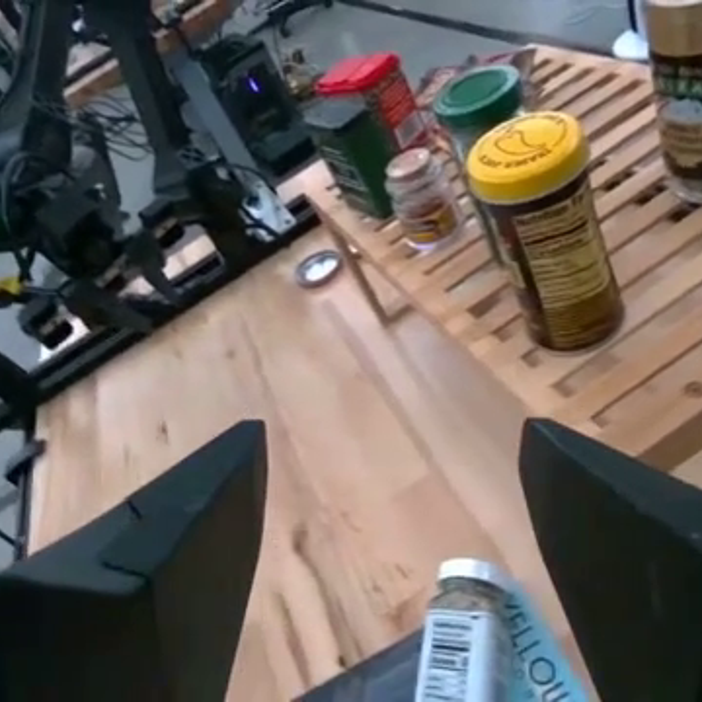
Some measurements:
If you stood in front of the camera looking at it, would the yellow-capped jar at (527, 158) be on your right?
Options: yes | no
no

To move the yellow-capped jar farther from the middle of the picture, which way would it have to go, left or right?
Options: left | right
right

Which half of the picture (right or left) would you mask so that the cap at (480, 98) stays visible?
Options: left | right
left

